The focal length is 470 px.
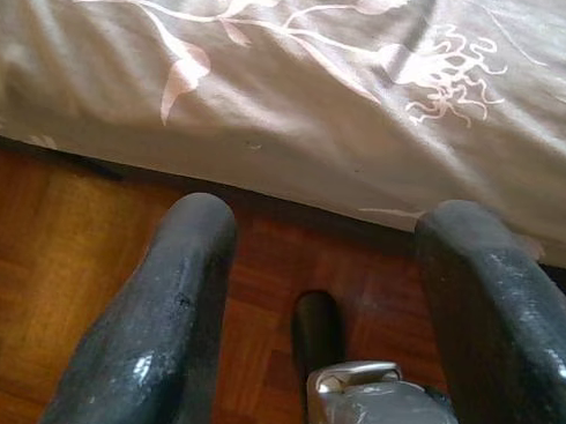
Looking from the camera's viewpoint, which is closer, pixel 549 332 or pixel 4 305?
pixel 549 332

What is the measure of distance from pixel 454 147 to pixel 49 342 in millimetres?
660

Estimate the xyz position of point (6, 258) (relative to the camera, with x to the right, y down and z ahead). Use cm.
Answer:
(-42.1, 7.0, 71.3)

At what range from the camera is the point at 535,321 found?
6.1 centimetres

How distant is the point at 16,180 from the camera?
28.41 inches

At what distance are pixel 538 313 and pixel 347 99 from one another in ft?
0.726

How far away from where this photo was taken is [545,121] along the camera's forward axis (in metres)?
0.255

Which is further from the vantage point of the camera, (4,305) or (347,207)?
(4,305)

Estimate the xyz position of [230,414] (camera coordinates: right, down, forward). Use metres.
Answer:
(-0.077, 0.293, 0.681)

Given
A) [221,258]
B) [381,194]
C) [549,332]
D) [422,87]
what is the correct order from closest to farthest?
[549,332] → [221,258] → [422,87] → [381,194]

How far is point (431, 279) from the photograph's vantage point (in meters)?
0.099

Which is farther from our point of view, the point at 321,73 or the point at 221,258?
the point at 321,73

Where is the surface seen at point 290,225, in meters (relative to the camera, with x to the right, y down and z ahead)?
(0.010, 0.021, 0.691)

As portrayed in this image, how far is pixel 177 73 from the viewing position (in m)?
0.282

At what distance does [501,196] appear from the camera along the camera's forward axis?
0.287 m

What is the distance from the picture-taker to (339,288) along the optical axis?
67.8 cm

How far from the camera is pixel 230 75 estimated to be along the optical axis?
278 millimetres

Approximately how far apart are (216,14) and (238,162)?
0.101 metres

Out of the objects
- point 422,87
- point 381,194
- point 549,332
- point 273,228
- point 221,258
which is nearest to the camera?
point 549,332

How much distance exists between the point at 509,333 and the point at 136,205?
687 mm

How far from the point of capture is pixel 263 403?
2.223 feet

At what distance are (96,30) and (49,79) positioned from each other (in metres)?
0.049

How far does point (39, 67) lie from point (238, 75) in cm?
13.2
